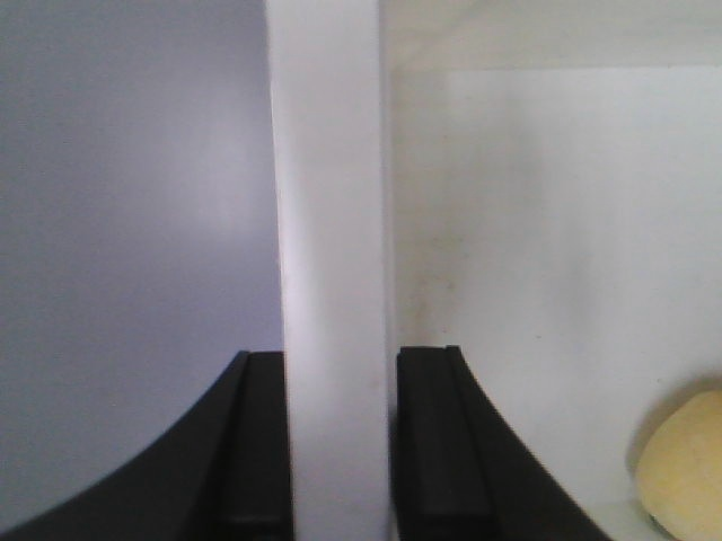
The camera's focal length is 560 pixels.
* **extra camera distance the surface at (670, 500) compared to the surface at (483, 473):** 8 inches
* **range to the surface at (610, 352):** 12 inches
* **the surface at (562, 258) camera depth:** 12 inches
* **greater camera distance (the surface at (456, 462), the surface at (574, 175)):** the surface at (574, 175)
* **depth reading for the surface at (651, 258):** 12 inches
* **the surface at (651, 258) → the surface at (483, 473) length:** 11 inches
